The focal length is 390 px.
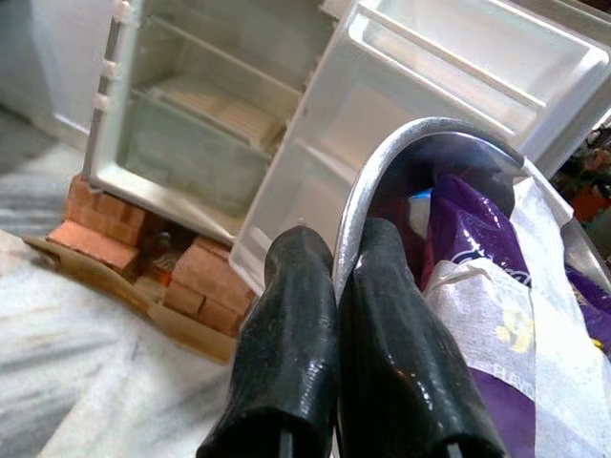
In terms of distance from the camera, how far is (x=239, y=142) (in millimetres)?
940

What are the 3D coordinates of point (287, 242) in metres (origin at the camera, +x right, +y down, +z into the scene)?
(-0.004, 0.004, 0.084)

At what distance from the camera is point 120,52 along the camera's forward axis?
0.791 m

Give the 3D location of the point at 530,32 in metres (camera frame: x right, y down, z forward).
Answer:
(0.313, -0.268, 0.532)

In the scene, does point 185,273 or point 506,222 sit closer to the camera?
point 506,222

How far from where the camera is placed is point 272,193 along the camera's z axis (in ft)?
2.605

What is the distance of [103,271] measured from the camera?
0.978 metres

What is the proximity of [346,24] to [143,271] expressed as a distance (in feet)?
2.751

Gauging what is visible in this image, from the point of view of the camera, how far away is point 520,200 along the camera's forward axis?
0.149 meters

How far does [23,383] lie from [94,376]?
126 mm

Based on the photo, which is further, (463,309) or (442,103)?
(442,103)

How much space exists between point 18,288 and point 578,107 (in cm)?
116.6

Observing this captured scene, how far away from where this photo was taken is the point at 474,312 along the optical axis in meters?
0.098

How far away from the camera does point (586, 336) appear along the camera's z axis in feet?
0.403

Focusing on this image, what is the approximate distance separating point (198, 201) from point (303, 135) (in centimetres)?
42.1

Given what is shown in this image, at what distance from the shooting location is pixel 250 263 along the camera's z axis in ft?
2.782

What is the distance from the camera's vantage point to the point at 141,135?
96.8 centimetres

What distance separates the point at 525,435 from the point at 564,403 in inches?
0.70

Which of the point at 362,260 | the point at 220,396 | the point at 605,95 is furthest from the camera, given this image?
the point at 220,396

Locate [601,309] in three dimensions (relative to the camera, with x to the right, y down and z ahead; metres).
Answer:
(0.119, 0.033, 0.154)

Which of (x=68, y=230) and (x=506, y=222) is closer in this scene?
(x=506, y=222)

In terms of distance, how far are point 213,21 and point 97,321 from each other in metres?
0.802

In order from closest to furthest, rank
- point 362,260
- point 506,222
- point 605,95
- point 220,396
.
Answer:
1. point 362,260
2. point 506,222
3. point 605,95
4. point 220,396
